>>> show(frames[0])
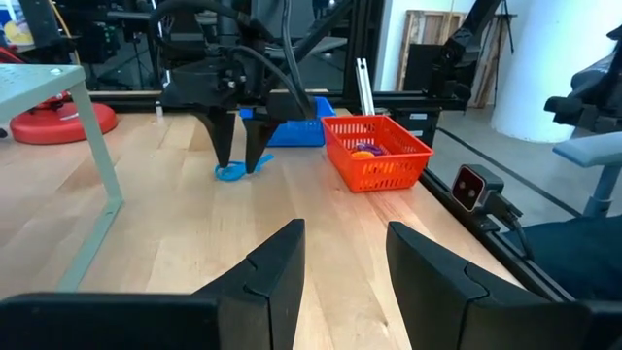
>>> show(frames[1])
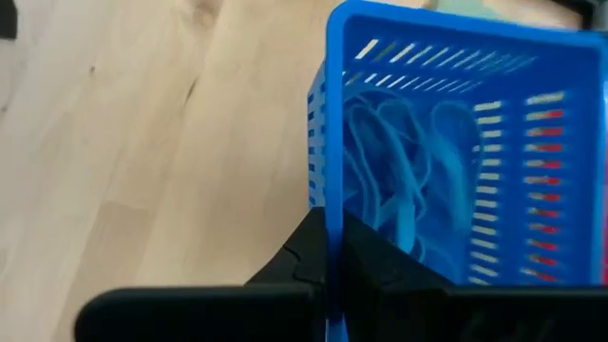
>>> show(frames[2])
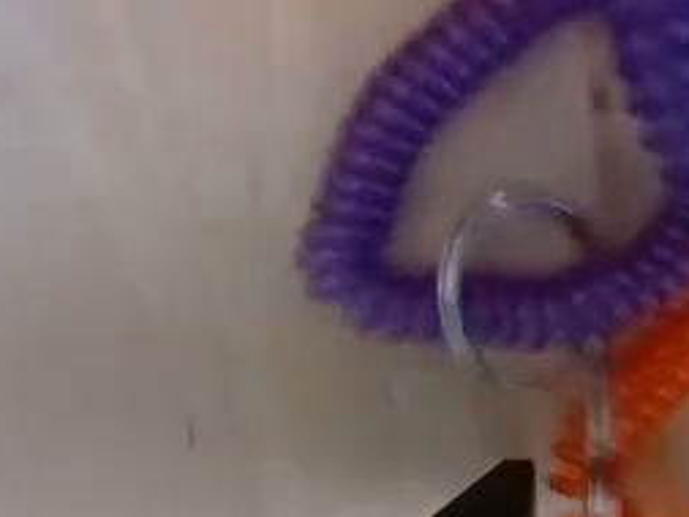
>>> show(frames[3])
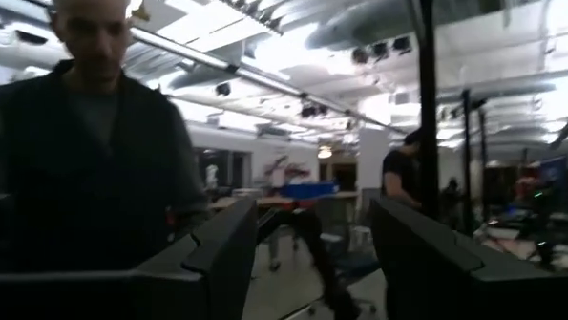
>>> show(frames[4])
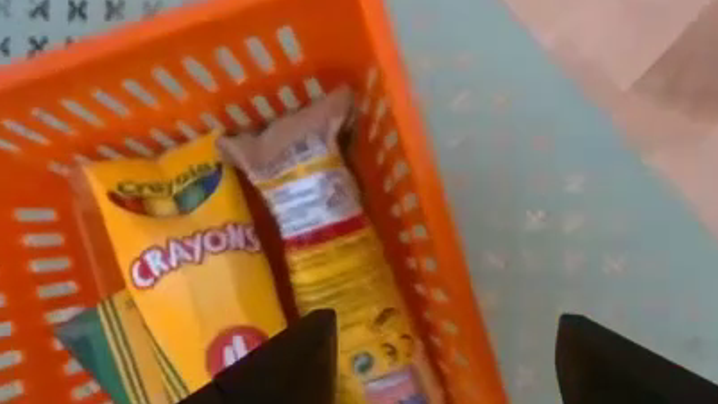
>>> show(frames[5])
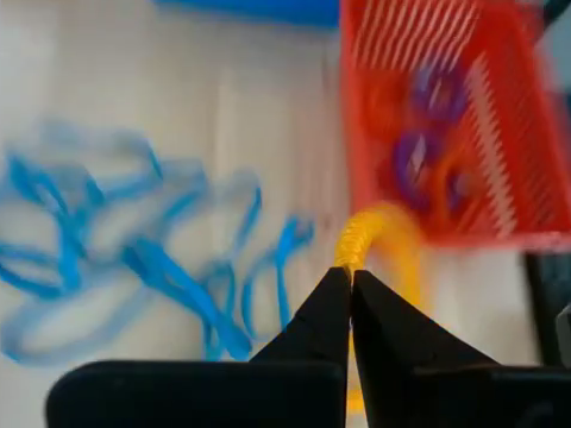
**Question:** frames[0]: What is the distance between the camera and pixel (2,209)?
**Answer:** 34.6 cm

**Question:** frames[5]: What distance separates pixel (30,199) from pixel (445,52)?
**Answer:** 26.8 cm

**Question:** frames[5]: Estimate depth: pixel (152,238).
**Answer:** 21.8 cm

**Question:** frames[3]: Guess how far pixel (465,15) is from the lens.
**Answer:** 245.9 cm

